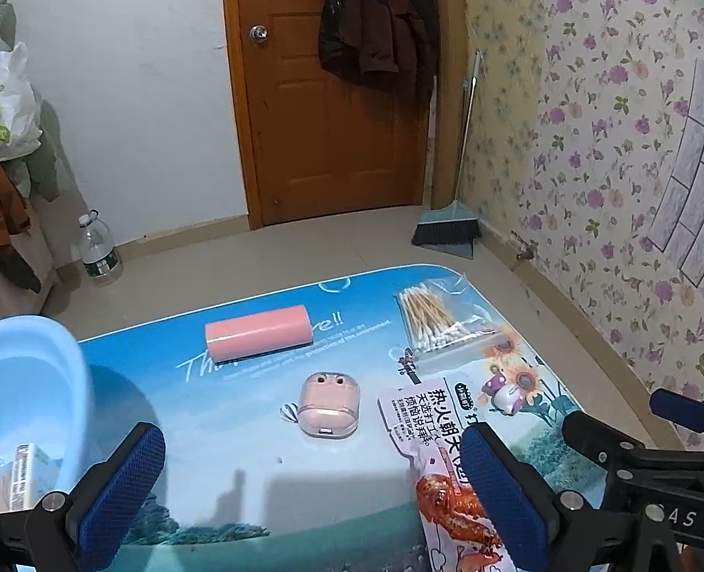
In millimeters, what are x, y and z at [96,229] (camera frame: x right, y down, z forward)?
(-1060, -271, 1186)

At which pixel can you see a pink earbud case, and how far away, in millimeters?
[329,403], 218 millimeters

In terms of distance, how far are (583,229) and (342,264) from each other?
3.028 ft

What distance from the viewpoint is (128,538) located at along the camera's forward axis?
0.145 meters

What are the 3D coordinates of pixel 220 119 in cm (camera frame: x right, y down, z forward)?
(-51.0, -69.4, 125.1)

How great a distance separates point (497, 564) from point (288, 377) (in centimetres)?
20.7

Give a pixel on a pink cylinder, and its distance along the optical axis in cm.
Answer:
(258, 332), 27.5 cm

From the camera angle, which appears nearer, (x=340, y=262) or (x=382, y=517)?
(x=382, y=517)

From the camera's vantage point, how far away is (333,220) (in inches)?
65.37

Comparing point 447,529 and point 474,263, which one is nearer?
point 447,529

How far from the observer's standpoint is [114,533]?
0.183ft

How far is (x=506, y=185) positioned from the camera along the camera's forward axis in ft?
4.373

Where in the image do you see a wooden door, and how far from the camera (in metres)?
[329,84], 1.318 metres

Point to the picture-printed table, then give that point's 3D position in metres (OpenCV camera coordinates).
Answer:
[221, 467], at (-0.085, 0.120, 0.200)

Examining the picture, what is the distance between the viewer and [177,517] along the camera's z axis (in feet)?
0.543

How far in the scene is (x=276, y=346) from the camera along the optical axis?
0.926 feet

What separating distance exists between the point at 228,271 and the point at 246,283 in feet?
0.387

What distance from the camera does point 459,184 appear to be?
160.2cm

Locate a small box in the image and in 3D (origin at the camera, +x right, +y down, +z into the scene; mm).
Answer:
(26, 473), at (-200, 112, 122)

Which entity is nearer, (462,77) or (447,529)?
(447,529)

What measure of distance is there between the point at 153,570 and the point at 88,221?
142.4 centimetres

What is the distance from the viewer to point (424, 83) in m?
1.313

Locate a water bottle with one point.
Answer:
(98, 250)
